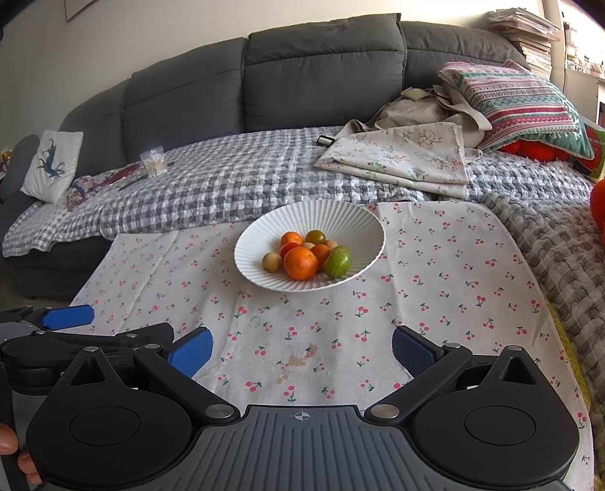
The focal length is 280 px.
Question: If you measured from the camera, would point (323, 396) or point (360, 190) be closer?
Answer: Point (323, 396)

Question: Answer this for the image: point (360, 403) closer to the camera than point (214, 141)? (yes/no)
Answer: Yes

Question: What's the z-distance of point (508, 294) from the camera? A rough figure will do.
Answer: 287 millimeters

